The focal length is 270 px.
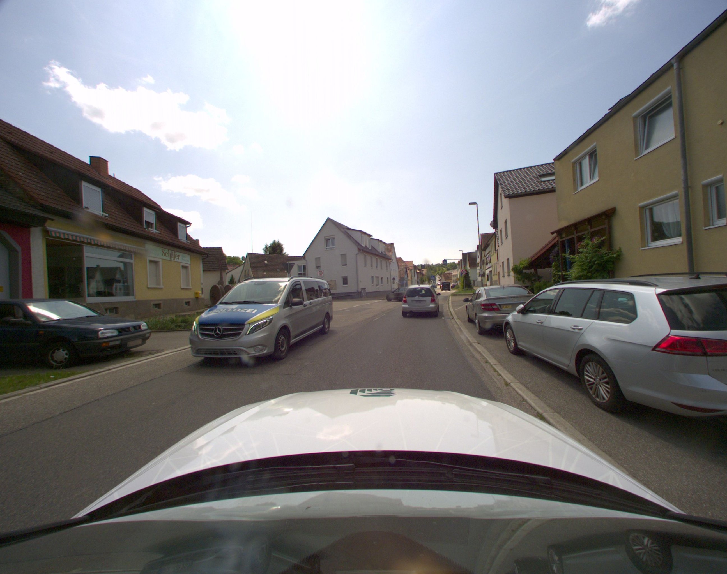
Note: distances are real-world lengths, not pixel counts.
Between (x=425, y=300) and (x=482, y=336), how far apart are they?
203 inches

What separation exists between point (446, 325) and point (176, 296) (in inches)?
727

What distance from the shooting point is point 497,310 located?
746 cm

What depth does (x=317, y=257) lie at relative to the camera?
39.2m

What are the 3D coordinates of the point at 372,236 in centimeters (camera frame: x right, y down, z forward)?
(60, -737, 4183)

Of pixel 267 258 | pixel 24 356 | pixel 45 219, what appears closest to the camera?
pixel 24 356

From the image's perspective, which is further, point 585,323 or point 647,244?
point 647,244

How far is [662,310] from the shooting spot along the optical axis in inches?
98.2

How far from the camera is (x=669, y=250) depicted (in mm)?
7420

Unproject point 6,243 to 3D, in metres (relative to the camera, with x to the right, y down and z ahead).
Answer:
(-12.60, -1.44, 9.46)

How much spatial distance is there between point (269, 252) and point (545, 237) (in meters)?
67.7

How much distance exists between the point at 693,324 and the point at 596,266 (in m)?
8.76

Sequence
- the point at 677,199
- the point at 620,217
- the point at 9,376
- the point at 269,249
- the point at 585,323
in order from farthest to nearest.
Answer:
the point at 269,249
the point at 620,217
the point at 677,199
the point at 9,376
the point at 585,323

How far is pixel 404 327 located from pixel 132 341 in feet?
25.7

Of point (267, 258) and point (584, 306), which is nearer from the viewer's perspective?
point (584, 306)

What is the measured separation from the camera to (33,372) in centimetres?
524

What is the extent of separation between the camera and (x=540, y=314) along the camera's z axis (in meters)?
4.52

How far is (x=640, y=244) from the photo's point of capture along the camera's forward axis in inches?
327

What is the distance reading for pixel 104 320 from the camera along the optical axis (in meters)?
6.19

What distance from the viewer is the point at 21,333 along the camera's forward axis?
5525mm

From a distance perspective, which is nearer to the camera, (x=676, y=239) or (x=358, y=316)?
(x=676, y=239)

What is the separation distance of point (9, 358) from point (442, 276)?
51.4 metres

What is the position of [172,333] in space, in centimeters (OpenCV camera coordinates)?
(-722, 174, 1002)
